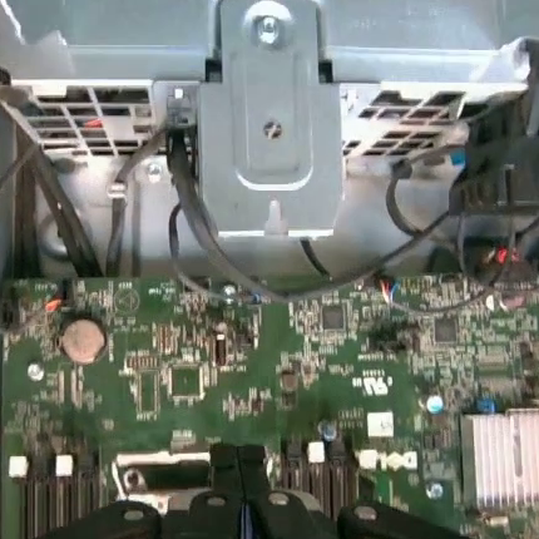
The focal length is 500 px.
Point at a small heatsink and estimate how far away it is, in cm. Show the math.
Position in the image: (510, 450)
Endpoints: (508, 412), (514, 507)
Size in pixels = sqrt((514 - 508)^2 + (507 - 412)^2) = 95 px
True size: about 4.8 cm
Distance from the camera = focal length * true size / size in pixels = 500 * 4.8 / 95 = 25.3 cm
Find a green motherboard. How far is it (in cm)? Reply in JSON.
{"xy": [460, 419], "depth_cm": 24.8}
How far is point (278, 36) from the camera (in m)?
0.172
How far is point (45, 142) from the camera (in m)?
0.231
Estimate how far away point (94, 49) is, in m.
0.169
